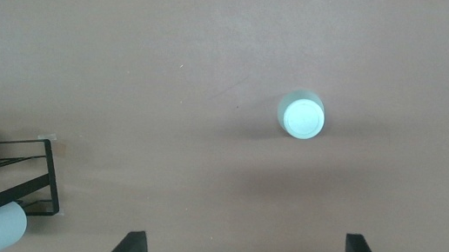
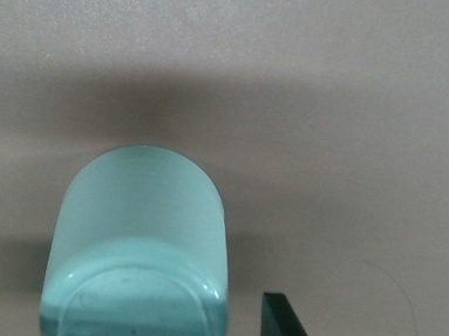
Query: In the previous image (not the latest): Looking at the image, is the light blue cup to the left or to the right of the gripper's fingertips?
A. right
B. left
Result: A. right
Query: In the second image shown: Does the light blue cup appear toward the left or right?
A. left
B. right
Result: A. left
